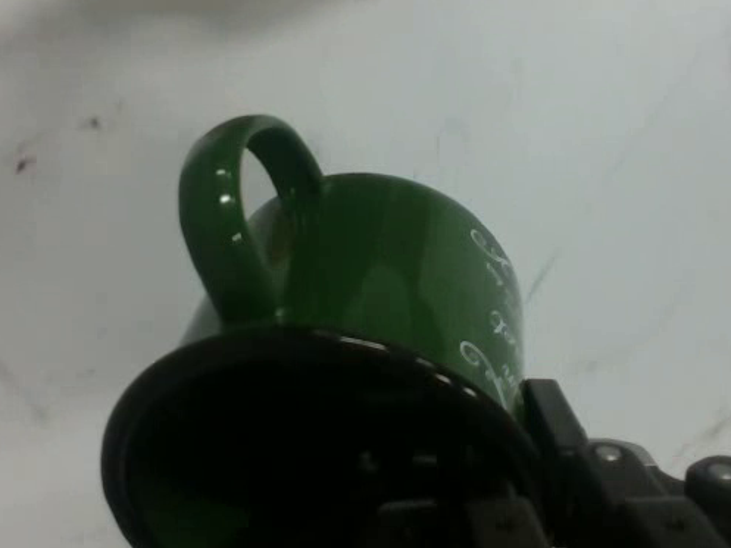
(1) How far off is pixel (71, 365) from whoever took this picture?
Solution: around 35 cm
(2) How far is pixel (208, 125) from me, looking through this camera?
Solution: around 35 cm
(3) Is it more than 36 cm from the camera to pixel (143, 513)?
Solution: no
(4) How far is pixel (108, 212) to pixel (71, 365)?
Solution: around 6 cm
